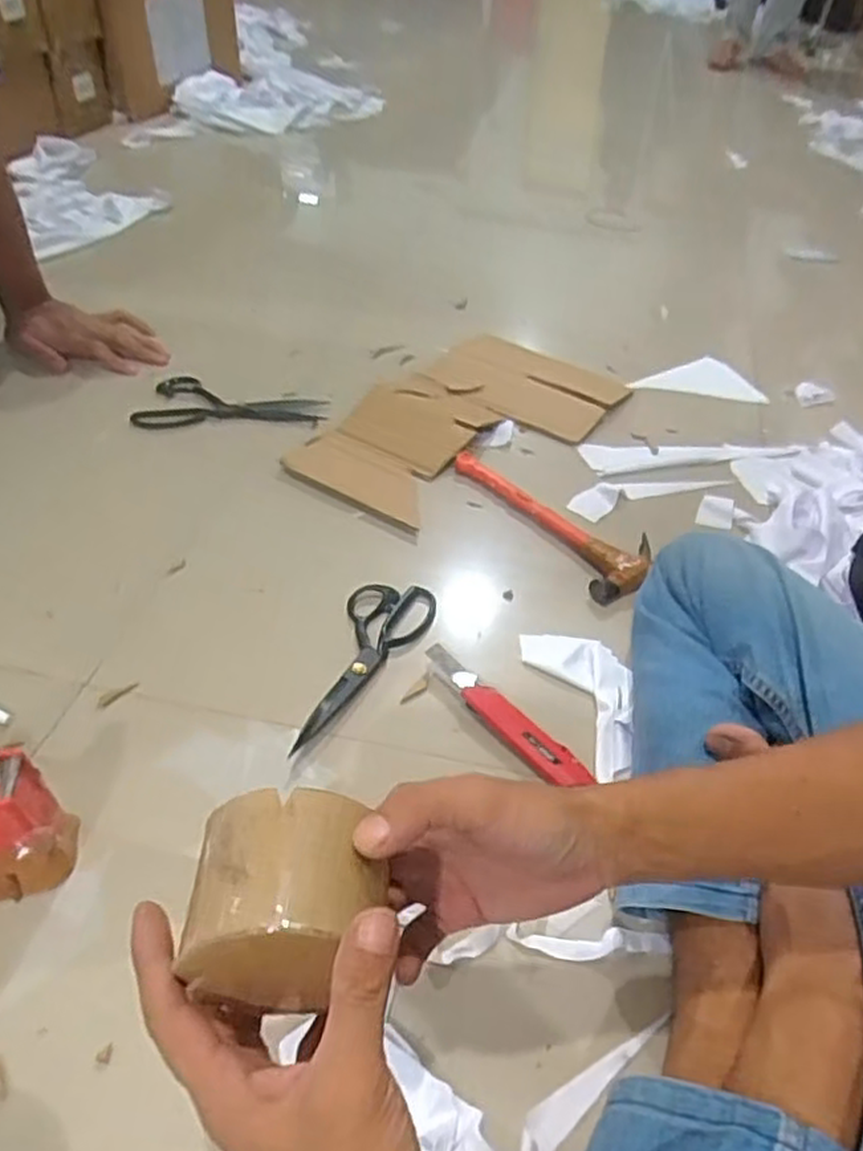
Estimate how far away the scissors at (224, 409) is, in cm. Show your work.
Opposite edges: (130, 415), (326, 409)
Actual size parallel to the image plane: about 24.1 cm
Apparent size = sqrt((326 - 130)^2 + (415 - 409)^2) = 196 px
Focal length: about 800 px
Distance = focal length * actual size / apparent size = 800 * 24.1 / 196 = 98.4 cm
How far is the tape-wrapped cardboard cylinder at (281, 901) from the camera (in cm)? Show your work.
Opposite edges: (275, 789), (275, 1014)
Actual size parallel to the image plane: about 9.8 cm
Apparent size = 1014 - 789 = 225 px
Distance = focal length * actual size / apparent size = 800 * 9.8 / 225 = 34.8 cm
